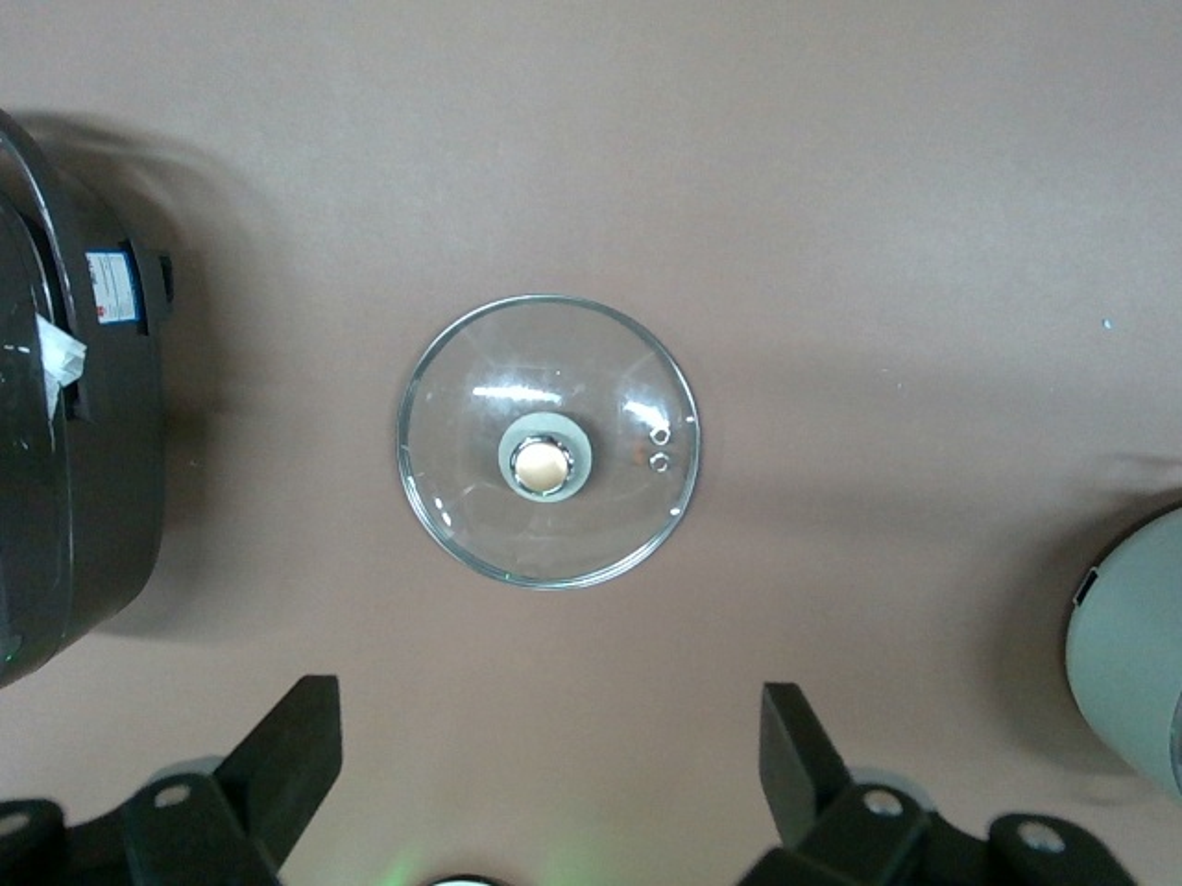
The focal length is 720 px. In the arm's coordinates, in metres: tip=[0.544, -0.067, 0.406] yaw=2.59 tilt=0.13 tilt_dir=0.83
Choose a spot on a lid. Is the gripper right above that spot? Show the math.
Lid: pixel (551, 434)
Where the gripper would land: (596, 420)
Gap right in the picture ≈ -0.031 m
Gap up in the picture ≈ -0.003 m
Picture right, in the arm's axes = (cos(yaw), sin(yaw)) = (cos(2.59), sin(2.59)) = (-0.852, 0.524)
Picture up, in the arm's axes = (-sin(yaw), cos(yaw)) = (-0.524, -0.852)
Move = gap right · picture right + gap up · picture up = -0.031 · (-0.852, 0.524) + (-0.003) · (-0.524, -0.852) = (0.028, -0.014) m
Goal = tip + move = (0.544, -0.067) + (0.028, -0.014) = (0.572, -0.081) m
Distance to move = √(0.028² + (-0.014)²) = 0.031 m
Lined up (within 0.02 m)? 0.031 ≥ 0.02, so no
